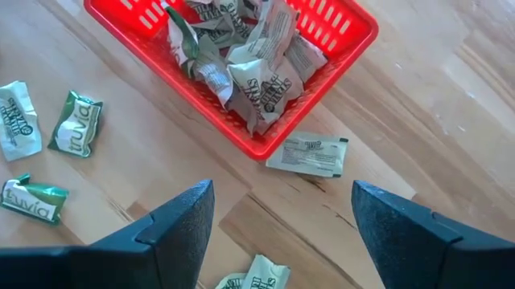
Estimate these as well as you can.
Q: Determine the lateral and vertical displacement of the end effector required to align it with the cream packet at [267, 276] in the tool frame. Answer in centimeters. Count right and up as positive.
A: (-0.5, -11.5)
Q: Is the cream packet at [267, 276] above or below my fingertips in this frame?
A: below
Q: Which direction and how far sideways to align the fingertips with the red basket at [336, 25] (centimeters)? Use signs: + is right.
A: 4.1
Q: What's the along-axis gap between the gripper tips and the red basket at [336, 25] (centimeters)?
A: 10.1
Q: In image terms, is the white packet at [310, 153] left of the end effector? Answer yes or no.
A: no
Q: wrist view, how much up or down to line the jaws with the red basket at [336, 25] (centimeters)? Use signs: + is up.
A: 7.0
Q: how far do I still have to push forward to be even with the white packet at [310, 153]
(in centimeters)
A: 10.0
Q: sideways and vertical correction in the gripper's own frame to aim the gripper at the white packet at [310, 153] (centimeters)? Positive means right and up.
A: (2.9, -2.4)
